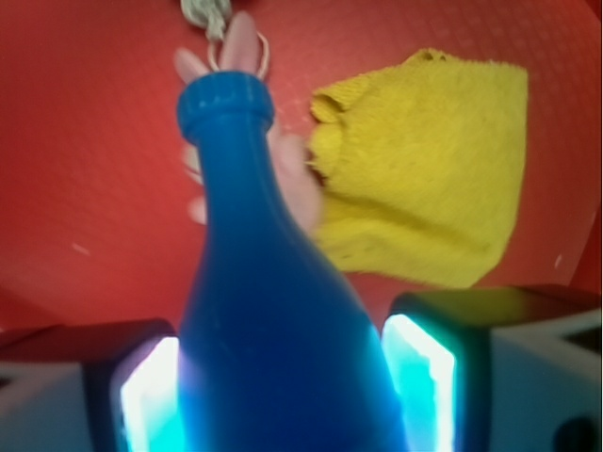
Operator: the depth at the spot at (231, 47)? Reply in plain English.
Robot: Depth: 11.7 cm.
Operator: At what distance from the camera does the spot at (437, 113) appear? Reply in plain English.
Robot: That's 10.9 cm.
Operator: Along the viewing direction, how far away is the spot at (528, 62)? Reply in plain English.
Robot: Around 12.8 cm.
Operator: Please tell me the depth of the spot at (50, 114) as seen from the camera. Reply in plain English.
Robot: About 14.6 cm.
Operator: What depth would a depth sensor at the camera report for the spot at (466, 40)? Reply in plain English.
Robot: Somewhere near 12.9 cm.
